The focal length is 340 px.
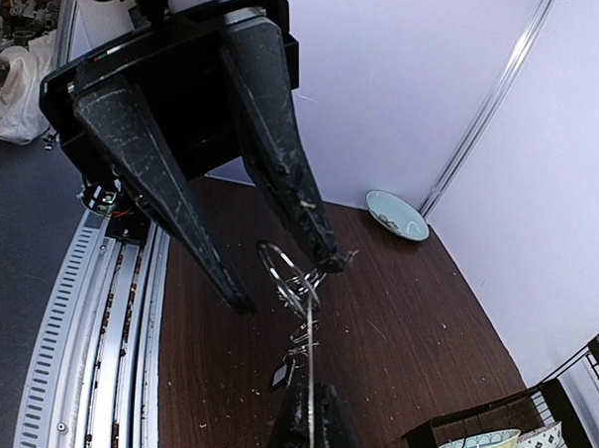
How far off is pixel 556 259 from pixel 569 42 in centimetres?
52.7

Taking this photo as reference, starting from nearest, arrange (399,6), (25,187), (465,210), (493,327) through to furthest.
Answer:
(25,187) → (399,6) → (493,327) → (465,210)

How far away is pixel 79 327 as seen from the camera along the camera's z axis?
347mm

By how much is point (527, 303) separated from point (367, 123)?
564 millimetres

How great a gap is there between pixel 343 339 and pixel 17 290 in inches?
19.14

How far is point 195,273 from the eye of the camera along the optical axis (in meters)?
0.50

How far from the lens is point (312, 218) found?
0.297 ft

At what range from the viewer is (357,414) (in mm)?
407

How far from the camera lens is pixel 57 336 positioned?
0.32 m

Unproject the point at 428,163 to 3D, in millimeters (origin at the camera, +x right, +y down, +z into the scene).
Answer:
(363, -170, 891)

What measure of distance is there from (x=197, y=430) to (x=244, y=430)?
5.5cm

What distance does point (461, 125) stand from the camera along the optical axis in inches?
32.33

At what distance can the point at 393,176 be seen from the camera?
2.950ft

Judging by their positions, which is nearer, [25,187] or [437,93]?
[25,187]

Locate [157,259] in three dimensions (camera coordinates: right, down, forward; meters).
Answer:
(-0.218, 0.055, 0.486)

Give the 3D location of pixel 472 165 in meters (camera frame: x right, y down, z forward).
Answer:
(0.476, -0.159, 0.830)

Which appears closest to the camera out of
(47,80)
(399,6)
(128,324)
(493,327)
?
(47,80)

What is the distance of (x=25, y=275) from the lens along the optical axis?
0.35m

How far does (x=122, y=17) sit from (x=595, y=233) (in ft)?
2.51

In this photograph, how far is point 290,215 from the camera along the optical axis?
95 millimetres

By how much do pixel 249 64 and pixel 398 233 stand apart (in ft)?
2.49

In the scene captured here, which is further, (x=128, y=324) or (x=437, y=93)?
(x=437, y=93)

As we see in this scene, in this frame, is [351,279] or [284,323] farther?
[351,279]
